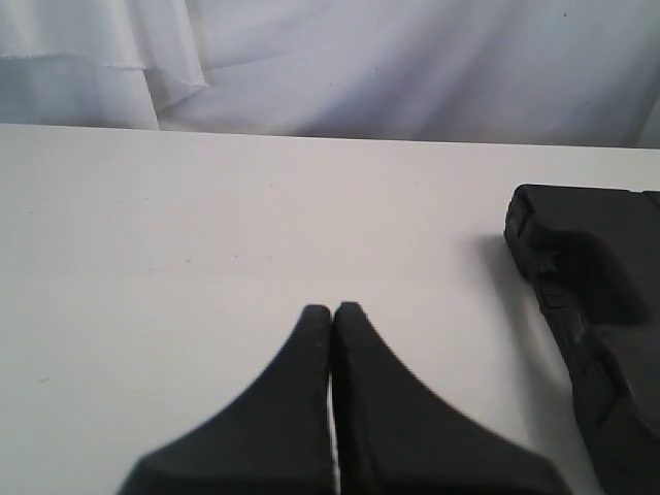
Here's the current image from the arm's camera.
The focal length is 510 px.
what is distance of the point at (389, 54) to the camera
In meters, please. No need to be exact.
around 0.78 meters
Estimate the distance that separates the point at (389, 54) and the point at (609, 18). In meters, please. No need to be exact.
around 0.33 meters
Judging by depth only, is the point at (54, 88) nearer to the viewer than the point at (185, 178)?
no
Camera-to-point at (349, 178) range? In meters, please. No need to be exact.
around 0.59 meters
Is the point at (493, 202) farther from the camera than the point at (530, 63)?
no
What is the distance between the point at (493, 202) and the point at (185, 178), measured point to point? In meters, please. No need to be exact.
around 0.34 meters
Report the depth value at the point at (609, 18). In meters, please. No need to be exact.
around 0.76 meters
